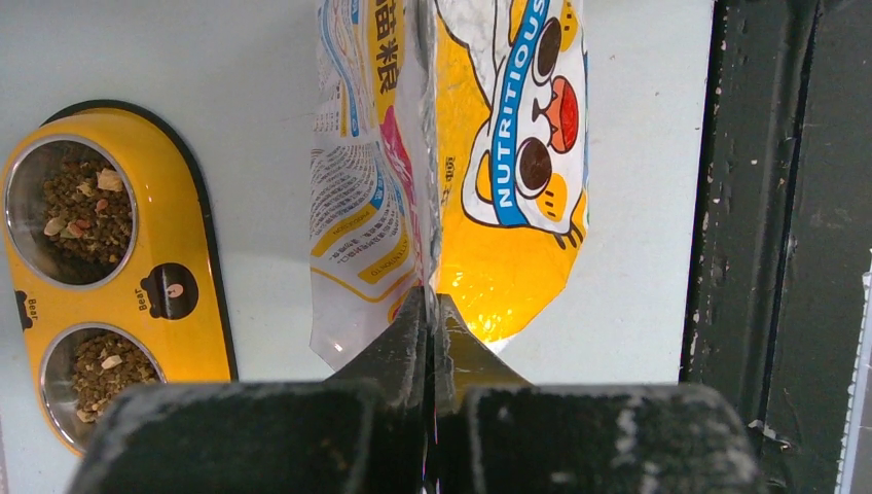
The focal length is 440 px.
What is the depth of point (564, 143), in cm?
20.7
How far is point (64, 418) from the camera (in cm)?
42.7
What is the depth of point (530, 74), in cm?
18.5
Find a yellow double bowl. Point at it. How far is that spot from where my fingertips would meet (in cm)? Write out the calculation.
Where the fingertips would meet: at (431, 300), depth ≈ 14.9 cm
Yellow double bowl: at (152, 303), depth ≈ 39.1 cm
Forward = object depth − fingertip depth = 39.1 − 14.9 = 24.2 cm
Right of the fingertips ≈ -25.3 cm
Down from the fingertips ≈ 3.1 cm
Distance = √(forward² + right² + down²) = √(24.2² + (-25.3)² + 3.1²) = 35.1 cm
